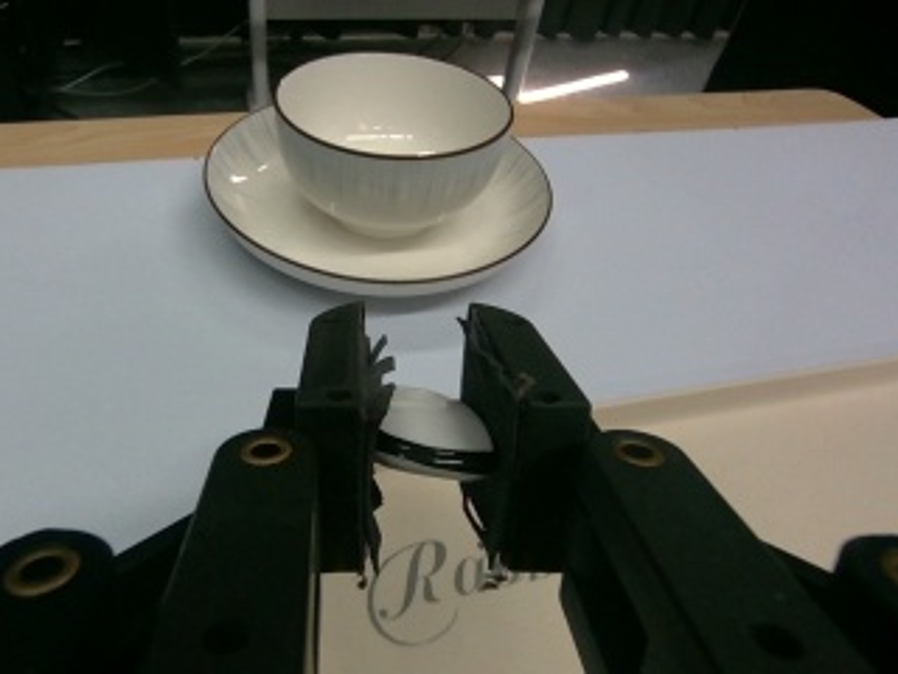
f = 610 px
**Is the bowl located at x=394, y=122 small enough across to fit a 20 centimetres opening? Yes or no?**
Yes.

